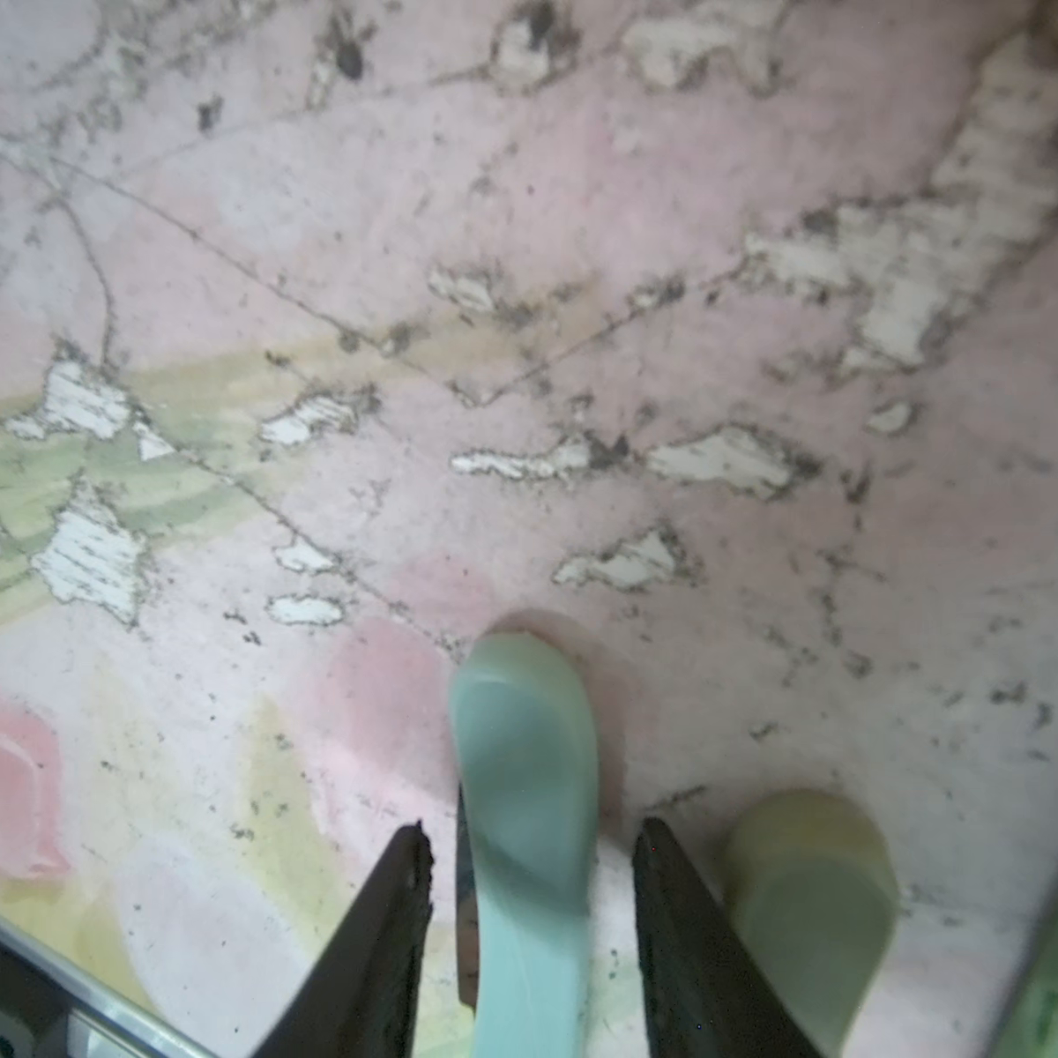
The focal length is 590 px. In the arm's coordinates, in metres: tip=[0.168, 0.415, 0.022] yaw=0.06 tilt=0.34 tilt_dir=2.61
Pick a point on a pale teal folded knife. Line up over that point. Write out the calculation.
Pale teal folded knife: pixel (525, 733)
Where the gripper would land: (527, 857)
Offset right in the picture ≈ 0.000 m
Offset up in the picture ≈ 0.023 m
Picture right, in the arm's axes = (cos(yaw), sin(yaw)) = (cos(0.06), sin(0.06)) = (0.998, 0.060)
Picture up, in the arm's axes = (-sin(yaw), cos(yaw)) = (-0.060, 0.998)
Move = offset right × picture right + offset up × picture up = 0.000 × (0.998, 0.060) + 0.023 × (-0.060, 0.998) = (-0.001, 0.023) m
Goal = tip + move = (0.168, 0.415) + (-0.001, 0.023) = (0.167, 0.438) m
Distance to move = √((-0.001)² + 0.023²) = 0.023 m
Lined up already (within 0.02 m)? 0.023 ≥ 0.02, so no
